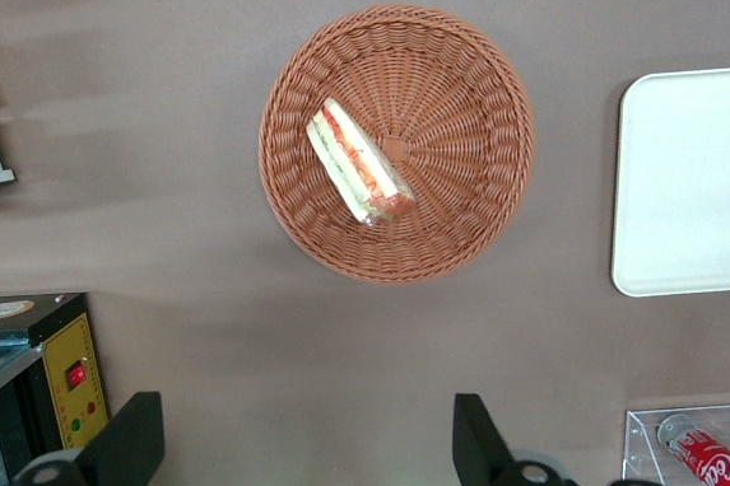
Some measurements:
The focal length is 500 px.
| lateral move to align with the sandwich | right: 0.024 metres |
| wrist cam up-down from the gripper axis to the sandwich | up: 0.076 metres |
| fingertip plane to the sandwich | 0.336 metres |
